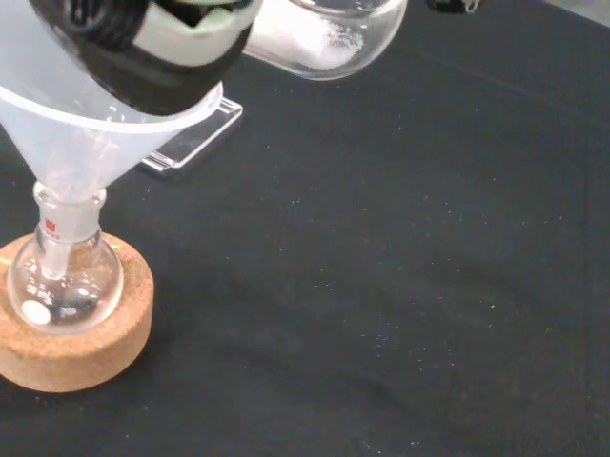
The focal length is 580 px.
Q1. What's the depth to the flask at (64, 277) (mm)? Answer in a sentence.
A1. The flask at (64, 277) sits 251 mm from the camera.

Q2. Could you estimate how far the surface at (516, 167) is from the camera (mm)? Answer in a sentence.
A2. Along the camera's viewing axis, the surface at (516, 167) is 506 mm out.

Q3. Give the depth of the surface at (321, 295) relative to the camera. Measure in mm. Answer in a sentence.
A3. The camera is separated from the surface at (321, 295) by 349 mm.

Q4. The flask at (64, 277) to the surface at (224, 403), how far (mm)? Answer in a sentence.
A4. The estimated distance from the surface at (224, 403) to the flask at (64, 277) is 97 mm.

